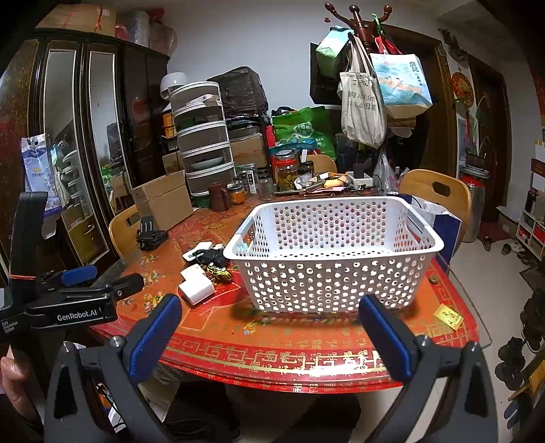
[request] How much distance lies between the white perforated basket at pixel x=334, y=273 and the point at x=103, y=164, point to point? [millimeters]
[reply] 2382 millimeters
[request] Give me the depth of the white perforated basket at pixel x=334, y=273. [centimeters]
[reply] 25.0 centimeters
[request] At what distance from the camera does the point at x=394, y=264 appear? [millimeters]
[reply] 227 millimeters
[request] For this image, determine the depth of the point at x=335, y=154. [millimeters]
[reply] 1338 millimeters
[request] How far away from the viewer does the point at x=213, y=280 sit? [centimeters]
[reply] 44.7 centimeters
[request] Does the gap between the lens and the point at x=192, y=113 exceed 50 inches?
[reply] No
